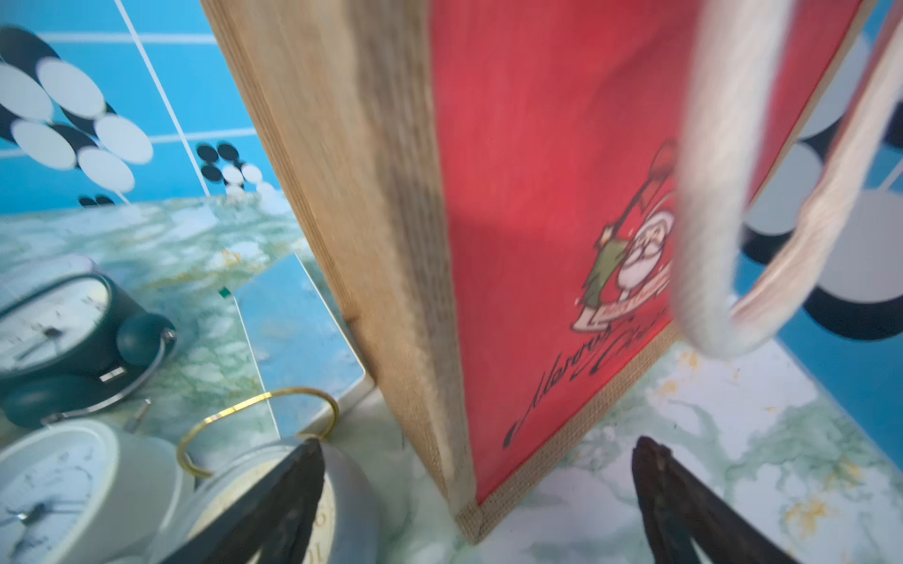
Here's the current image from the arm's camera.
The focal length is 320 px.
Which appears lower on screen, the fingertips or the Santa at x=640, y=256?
The fingertips
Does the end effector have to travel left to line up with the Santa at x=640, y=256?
No
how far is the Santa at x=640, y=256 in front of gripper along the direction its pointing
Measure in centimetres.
6
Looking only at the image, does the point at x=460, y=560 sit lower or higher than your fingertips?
Lower
